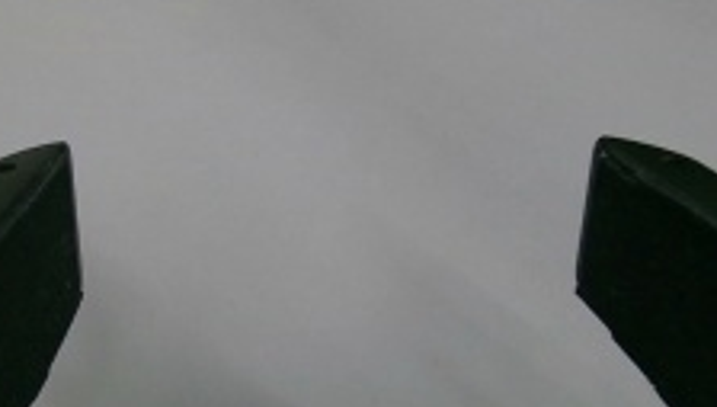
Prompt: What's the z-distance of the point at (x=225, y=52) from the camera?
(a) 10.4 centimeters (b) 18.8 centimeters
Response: b

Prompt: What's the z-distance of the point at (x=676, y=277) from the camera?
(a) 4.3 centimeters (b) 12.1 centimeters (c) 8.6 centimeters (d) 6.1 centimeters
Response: c

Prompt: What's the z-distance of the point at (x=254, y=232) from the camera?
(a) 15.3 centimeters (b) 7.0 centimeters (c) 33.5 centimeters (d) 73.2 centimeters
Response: a

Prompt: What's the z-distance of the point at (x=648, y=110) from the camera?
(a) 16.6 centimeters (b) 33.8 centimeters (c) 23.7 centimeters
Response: c

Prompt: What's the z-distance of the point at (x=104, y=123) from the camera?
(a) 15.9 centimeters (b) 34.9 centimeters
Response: a

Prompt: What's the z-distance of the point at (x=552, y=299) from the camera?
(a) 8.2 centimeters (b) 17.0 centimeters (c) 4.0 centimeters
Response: b

